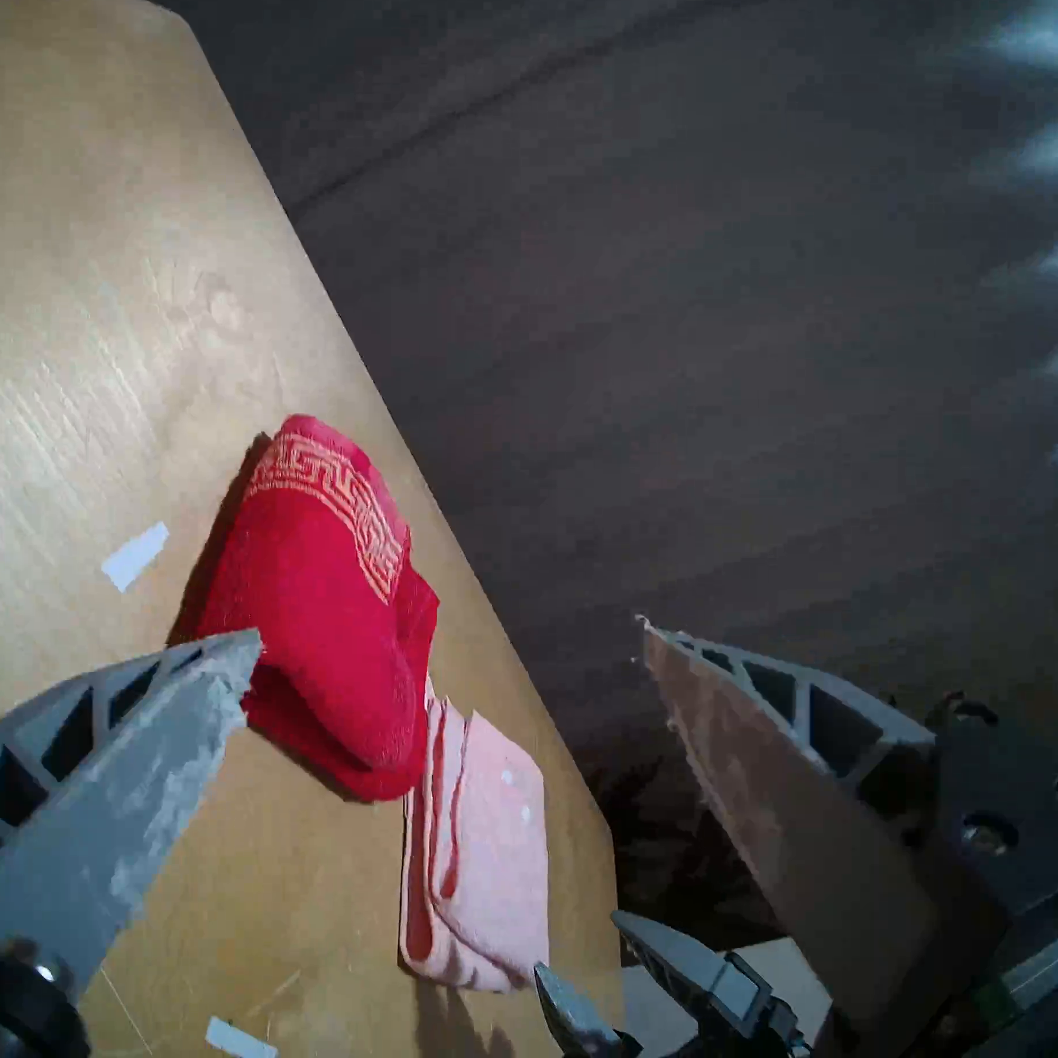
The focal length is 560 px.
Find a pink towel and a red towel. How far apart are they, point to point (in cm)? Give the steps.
Pink towel: pixel (471, 921), depth ~ 33.3 cm
Red towel: pixel (318, 573), depth ~ 27.0 cm
Offset in the image plane ~ 25.3 cm
Depth offset = 33.3 - 27.0 = 6.3 cm
Distance = sqrt(offset in the image plane**2 + depth offset**2) = sqrt(25.3**2 + 6.3**2) = 26.1 cm
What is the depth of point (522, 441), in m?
1.16
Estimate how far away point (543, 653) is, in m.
1.36
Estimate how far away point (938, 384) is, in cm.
99.4
